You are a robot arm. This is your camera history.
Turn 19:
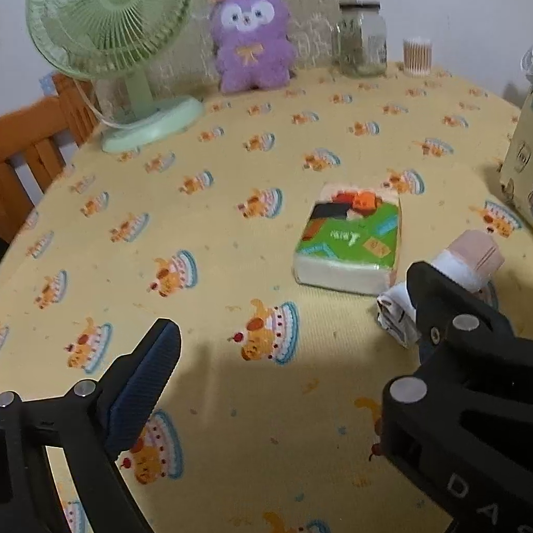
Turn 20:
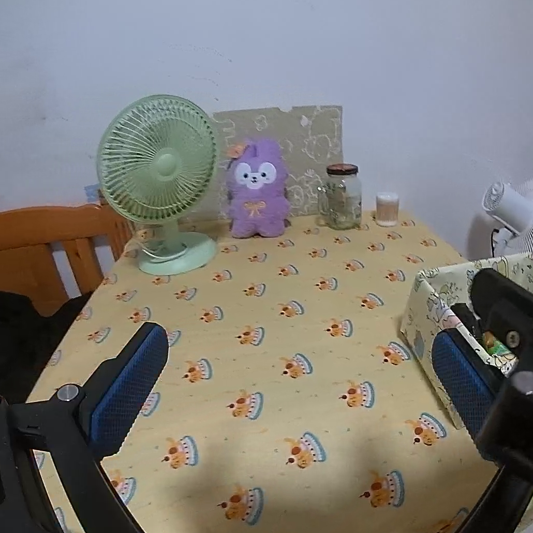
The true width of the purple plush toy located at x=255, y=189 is 12.9cm.
